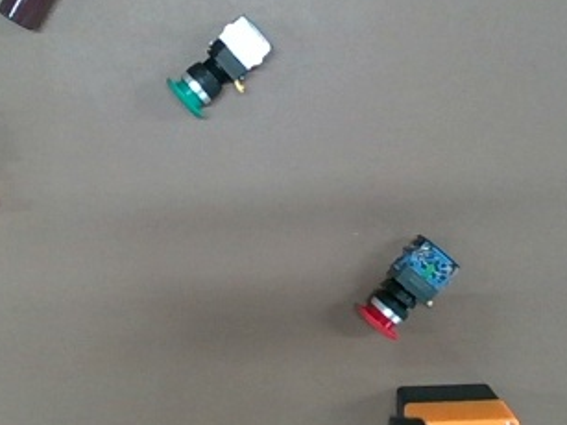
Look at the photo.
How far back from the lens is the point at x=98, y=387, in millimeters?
587mm.
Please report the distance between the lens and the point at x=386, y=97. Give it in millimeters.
555mm.
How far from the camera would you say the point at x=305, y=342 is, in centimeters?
58.7cm.
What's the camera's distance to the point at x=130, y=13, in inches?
21.0in.
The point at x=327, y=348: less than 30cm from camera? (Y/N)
N.
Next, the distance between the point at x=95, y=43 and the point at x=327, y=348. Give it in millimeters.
304mm.
